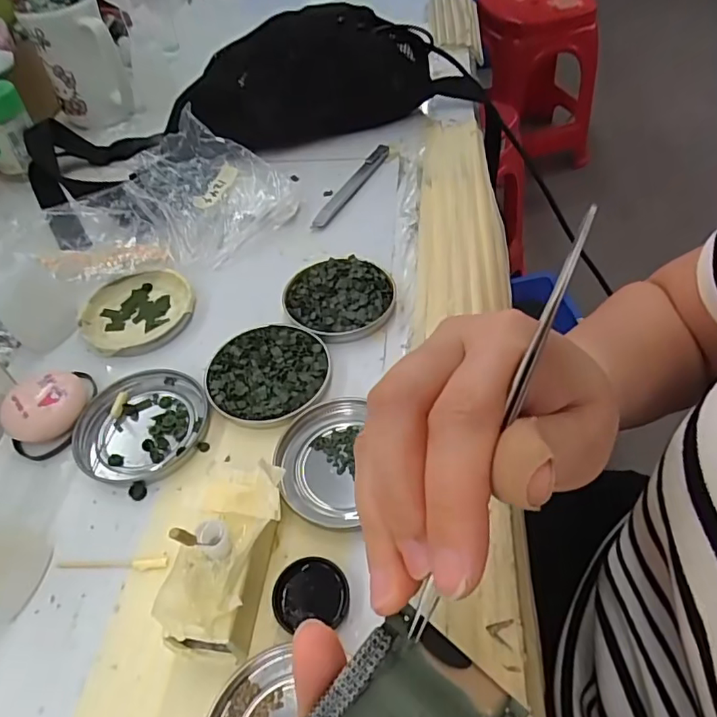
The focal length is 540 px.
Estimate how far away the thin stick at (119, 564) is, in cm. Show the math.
Opposite edges: (58, 567), (168, 562)
Real span ≈ 5.7 cm
Span in the image = √((168 − 58)² + (567 − 562)²) = 110 px
Depth = focal length × real span ÷ span in the image = 540 × 5.7 ÷ 110 = 28.0 cm
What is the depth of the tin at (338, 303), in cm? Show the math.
Opposite edges: (282, 297), (395, 296)
Real span ≈ 8.1 cm
Span in the image = √((395 − 282)² + (297 − 296)²) = 113 px
Depth = focal length × real span ÷ span in the image = 540 × 8.1 ÷ 113 = 38.7 cm
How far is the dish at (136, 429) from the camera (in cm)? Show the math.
Opposite edges: (72, 429), (207, 429)
Real span ≈ 8.2 cm
Span in the image = 207 − 72 = 135 px
Depth = focal length × real span ÷ span in the image = 540 × 8.2 ÷ 135 = 32.8 cm
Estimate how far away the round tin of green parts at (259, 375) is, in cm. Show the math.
Opposite edges: (205, 375), (330, 375)
Real span ≈ 8.0 cm
Span in the image = 330 − 205 = 125 px
Depth = focal length × real span ÷ span in the image = 540 × 8.0 ÷ 125 = 34.6 cm
